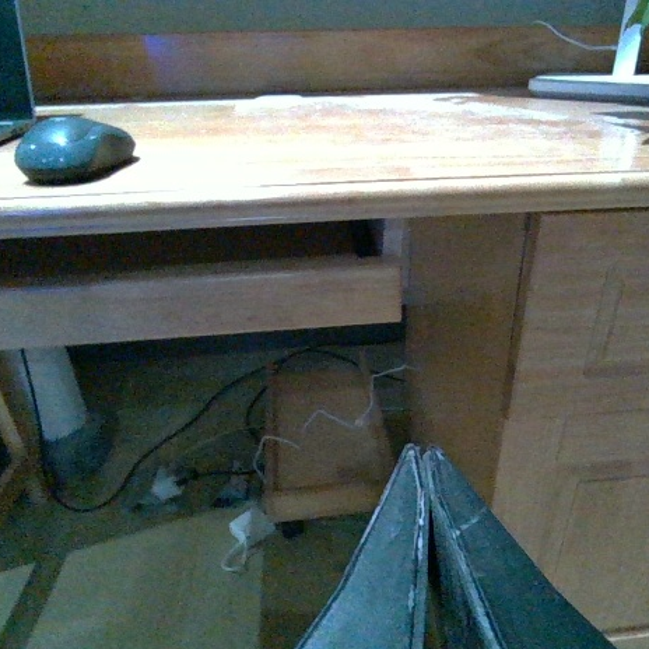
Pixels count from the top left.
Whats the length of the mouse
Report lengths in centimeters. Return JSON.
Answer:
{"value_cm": 7.9}
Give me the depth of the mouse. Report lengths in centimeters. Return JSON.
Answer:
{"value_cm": 36.3}
